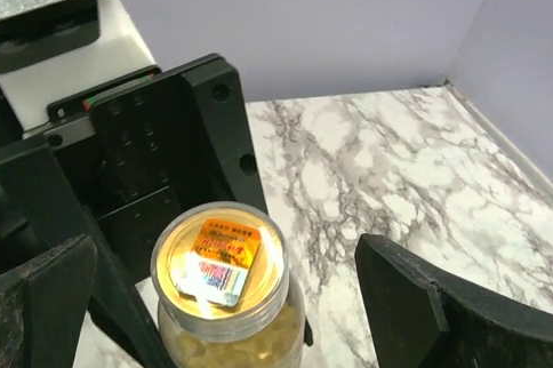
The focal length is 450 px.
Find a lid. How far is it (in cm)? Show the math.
Pixel: (219, 260)
Edges: (219, 202), (219, 341)
Size in pixels = 341 − 202 = 139 px
True size ≈ 4.1 cm
Depth = focal length × true size ÷ size in pixels = 450 × 4.1 ÷ 139 = 13.3 cm
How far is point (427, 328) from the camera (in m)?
0.094
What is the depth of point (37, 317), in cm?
10.5
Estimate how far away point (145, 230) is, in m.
0.214
